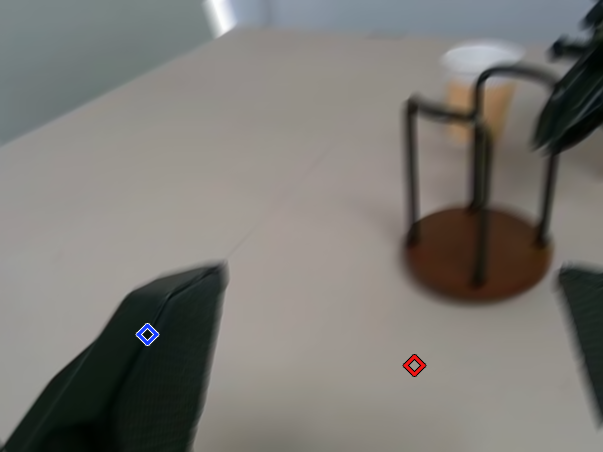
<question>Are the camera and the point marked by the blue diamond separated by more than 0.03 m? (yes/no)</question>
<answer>Yes</answer>
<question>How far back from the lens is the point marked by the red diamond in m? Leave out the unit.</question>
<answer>0.28</answer>
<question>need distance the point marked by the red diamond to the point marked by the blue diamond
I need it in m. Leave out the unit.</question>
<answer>0.23</answer>
